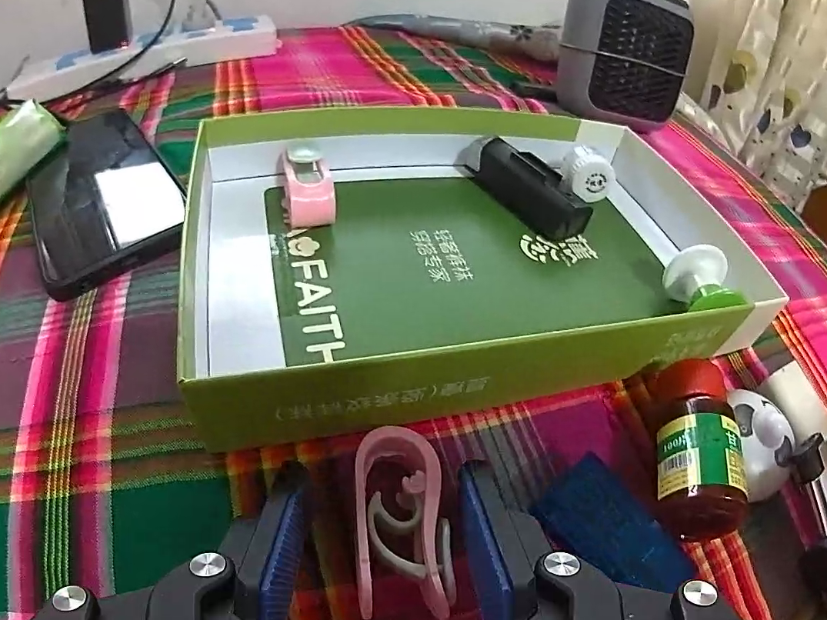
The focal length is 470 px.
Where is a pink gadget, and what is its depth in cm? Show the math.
Location: (308, 189)
Edges: (284, 189), (334, 187)
Size in the image = sqrt((334 - 284)**2 + (189 - 187)**2) = 50 px
True size ~ 2.0 cm
Depth = focal length * true size / size in the image = 470 * 2.0 / 50 = 18.8 cm
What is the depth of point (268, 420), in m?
0.12
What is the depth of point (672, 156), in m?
0.31
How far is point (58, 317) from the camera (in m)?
0.15
